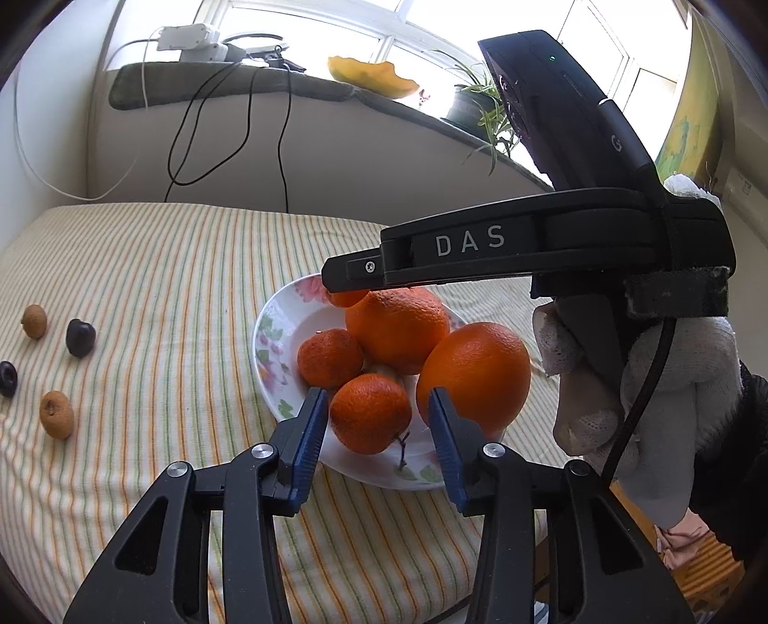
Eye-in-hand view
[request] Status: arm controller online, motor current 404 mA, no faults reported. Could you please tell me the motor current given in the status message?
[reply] 404 mA
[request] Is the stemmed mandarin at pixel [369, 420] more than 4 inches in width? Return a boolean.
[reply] False
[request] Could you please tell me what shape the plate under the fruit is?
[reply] The plate is round.
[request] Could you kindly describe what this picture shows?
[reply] A gripper faces a floral plate of orange citrus fruits on a striped tablecloth, with a few small brown and dark items to the left, a gloved hand holding a black device marked DAS on the right, and a windowsill behind.
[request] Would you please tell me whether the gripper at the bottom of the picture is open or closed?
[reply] The gripper is open, with a clear gap between its two fingers.
